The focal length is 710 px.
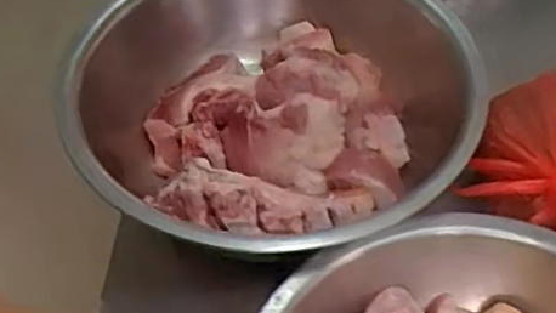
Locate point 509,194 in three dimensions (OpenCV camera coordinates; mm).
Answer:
(225, 37, 677)

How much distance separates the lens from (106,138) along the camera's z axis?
841 millimetres

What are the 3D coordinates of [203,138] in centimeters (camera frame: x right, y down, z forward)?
(-8.1, -1.9, 78.3)

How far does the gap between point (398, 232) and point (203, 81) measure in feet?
1.13

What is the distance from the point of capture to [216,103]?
0.80 metres

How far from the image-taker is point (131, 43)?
903 millimetres

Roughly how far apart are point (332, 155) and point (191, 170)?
153 millimetres

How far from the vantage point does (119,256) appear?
74.4 cm

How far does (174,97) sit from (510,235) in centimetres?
42.2

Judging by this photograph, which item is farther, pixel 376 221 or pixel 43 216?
pixel 43 216

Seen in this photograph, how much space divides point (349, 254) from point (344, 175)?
138 millimetres

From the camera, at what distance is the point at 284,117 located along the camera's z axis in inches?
30.42

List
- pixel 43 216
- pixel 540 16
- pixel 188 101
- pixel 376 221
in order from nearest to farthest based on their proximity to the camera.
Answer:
pixel 376 221
pixel 188 101
pixel 43 216
pixel 540 16

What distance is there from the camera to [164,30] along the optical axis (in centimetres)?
88.2

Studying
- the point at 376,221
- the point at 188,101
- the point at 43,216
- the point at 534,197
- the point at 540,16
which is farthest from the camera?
the point at 540,16

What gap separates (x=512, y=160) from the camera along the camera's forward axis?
683 mm

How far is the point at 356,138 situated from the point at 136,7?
1.003 ft

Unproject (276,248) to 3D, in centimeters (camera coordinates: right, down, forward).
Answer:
(-0.1, 7.6, 58.5)

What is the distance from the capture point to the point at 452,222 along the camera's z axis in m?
0.62

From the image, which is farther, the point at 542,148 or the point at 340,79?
the point at 340,79

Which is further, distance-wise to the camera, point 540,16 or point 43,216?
point 540,16

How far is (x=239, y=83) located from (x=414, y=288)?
33.0cm

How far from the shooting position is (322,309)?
25.91 inches
